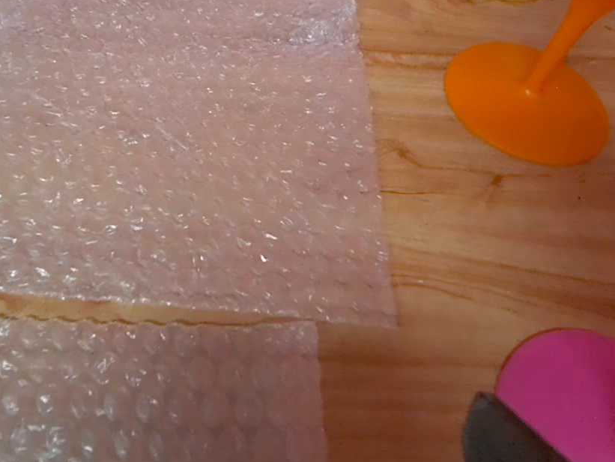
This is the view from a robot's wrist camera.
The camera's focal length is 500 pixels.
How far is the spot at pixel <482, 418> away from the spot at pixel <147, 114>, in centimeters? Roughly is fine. 17 centimeters.
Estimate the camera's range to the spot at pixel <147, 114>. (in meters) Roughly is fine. 0.22 meters.
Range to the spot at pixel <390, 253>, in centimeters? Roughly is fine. 21 centimeters.
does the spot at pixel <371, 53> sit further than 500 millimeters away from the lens No.
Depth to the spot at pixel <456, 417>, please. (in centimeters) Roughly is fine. 18 centimeters.
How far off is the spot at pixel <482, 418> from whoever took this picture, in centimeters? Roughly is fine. 10 centimeters.
